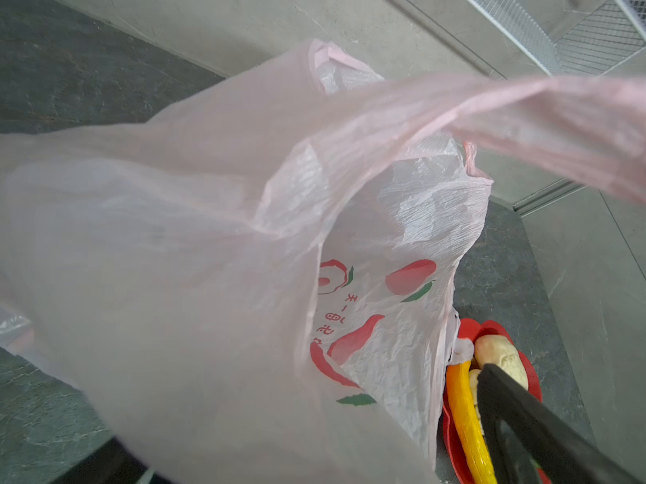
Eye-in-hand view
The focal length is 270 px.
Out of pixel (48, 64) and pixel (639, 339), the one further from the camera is pixel (639, 339).
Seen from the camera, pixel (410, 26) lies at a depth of 39.7 cm.
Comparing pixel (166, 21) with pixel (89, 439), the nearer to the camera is pixel (89, 439).
